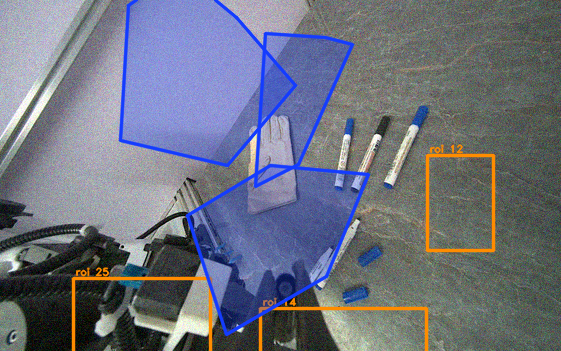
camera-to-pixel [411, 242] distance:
271 millimeters
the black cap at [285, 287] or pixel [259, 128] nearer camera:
the black cap at [285, 287]
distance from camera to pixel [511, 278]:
210 millimeters
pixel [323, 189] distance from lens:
378 millimeters
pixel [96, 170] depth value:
544 millimeters
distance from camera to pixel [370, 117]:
375 millimeters
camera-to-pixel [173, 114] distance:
584 millimeters
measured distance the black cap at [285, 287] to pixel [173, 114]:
634 millimeters
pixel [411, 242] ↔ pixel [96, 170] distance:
754 millimeters
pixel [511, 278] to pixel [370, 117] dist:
273 millimeters
